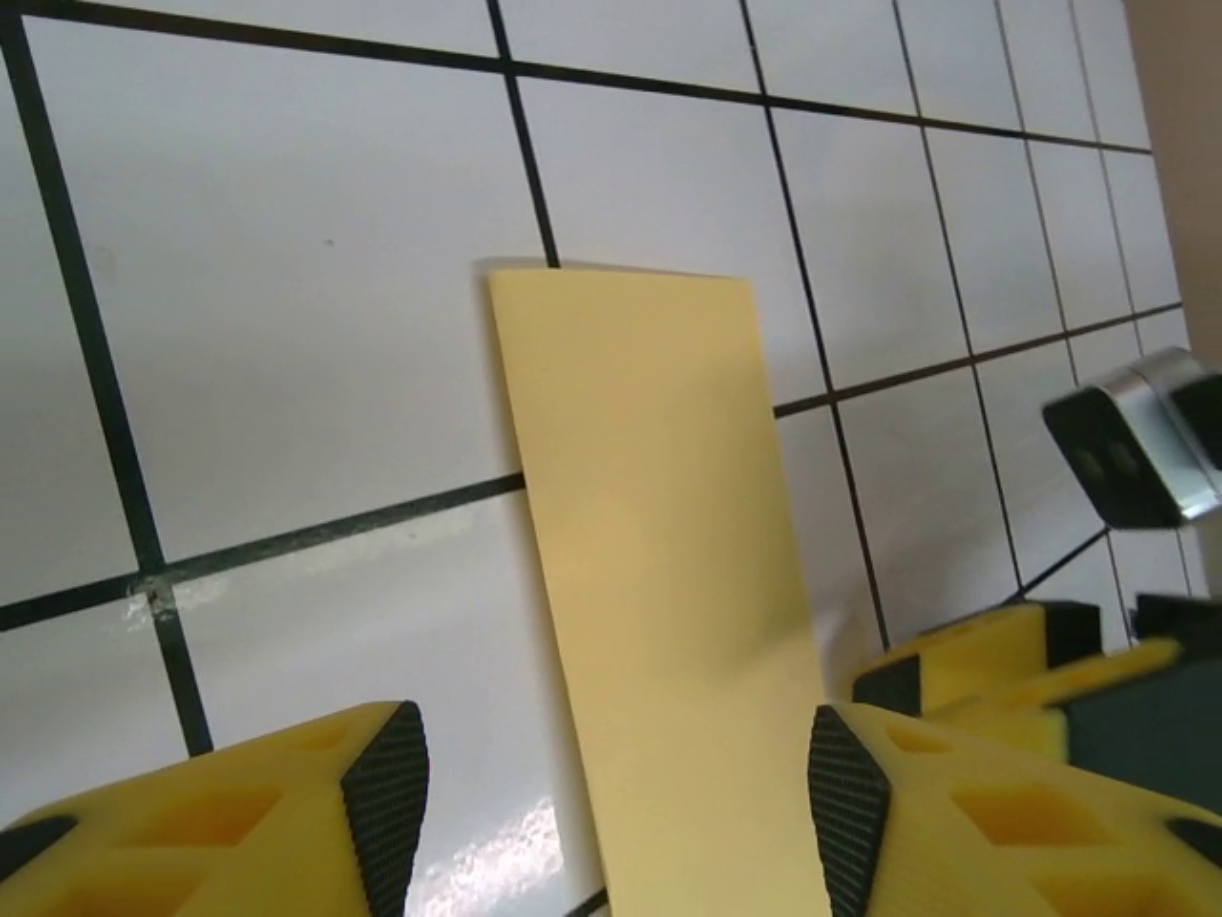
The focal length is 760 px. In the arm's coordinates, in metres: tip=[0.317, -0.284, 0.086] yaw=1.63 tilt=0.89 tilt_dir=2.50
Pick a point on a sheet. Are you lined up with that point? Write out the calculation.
Sheet: at (652, 554)
Where the gripper would land if lowered vertically: (385, 684)
Gap right in the image ≈ 0.070 m
Gap up in the image ≈ 0.029 m
Image right, in the arm's axes = (cos(yaw), sin(yaw)) = (cos(1.63), sin(1.63)) = (-0.059, 0.998)
Image up, in the arm's axes = (-sin(yaw), cos(yaw)) = (-0.998, -0.059)
Move = gap right × image right + gap up × image up = 0.070 × (-0.059, 0.998) + 0.029 × (-0.998, -0.059) = (-0.033, 0.068) m
Target = tip + move = (0.317, -0.284) + (-0.033, 0.068) = (0.284, -0.216) m
Length of the move = √((-0.033)² + 0.068²) = 0.076 m
Lined up (within 0.02 m)? 0.076 ≥ 0.02, so no
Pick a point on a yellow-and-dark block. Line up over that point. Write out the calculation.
Yellow-and-dark block: at (1014, 688)
Where the gripper would land if lowered vertically: (385, 684)
Gap right in the image ≈ 0.114 m
Gap up in the image ≈ -0.002 m
Image right, in the arm's axes = (cos(yaw), sin(yaw)) = (cos(1.63), sin(1.63)) = (-0.059, 0.998)
Image up, in the arm's axes = (-sin(yaw), cos(yaw)) = (-0.998, -0.059)
Move = gap right × image right + gap up × image up = 0.114 × (-0.059, 0.998) + (-0.002) × (-0.998, -0.059) = (-0.005, 0.114) m
Target = tip + move = (0.317, -0.284) + (-0.005, 0.114) = (0.312, -0.170) m
Length of the move = √((-0.005)² + 0.114²) = 0.114 m
Already lined up (within 0.02 m)? 0.114 ≥ 0.02, so no
